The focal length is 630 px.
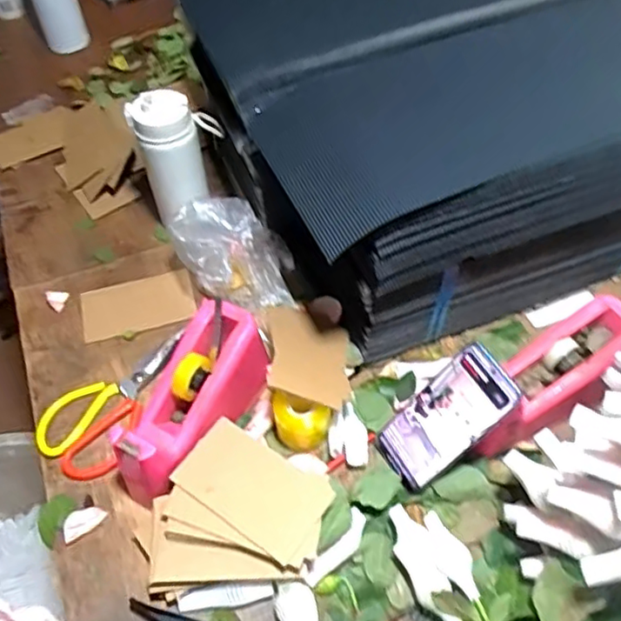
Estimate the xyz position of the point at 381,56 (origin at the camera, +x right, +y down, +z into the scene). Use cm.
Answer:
(7.9, -28.1, 69.4)

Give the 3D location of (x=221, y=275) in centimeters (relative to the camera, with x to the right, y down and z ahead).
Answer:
(-10.2, -4.0, 71.4)

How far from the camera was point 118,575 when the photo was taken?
1.975ft

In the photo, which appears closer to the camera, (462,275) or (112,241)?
(462,275)

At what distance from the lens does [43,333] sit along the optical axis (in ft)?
2.516

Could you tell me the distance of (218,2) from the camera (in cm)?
88.2

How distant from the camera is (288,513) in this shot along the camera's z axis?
1.898 feet

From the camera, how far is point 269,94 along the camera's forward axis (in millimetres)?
666

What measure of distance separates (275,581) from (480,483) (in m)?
0.223

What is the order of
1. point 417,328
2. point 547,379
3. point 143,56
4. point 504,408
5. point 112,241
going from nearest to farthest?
point 504,408
point 547,379
point 417,328
point 112,241
point 143,56

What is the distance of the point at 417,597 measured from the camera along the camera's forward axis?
0.556m

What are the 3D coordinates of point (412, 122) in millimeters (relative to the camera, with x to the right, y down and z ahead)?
(130, -240, 800)

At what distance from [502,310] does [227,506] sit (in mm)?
391

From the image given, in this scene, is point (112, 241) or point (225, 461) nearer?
point (225, 461)

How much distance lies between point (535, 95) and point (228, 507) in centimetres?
65.4

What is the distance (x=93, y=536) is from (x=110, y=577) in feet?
0.162

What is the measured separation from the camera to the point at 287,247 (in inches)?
32.76

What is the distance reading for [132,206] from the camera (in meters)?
0.896

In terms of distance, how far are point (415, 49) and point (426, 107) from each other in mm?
98

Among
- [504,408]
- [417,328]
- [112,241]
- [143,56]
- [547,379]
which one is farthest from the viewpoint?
[143,56]

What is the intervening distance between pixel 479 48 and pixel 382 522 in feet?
1.825

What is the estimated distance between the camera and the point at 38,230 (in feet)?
2.954

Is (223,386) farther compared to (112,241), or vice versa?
(112,241)
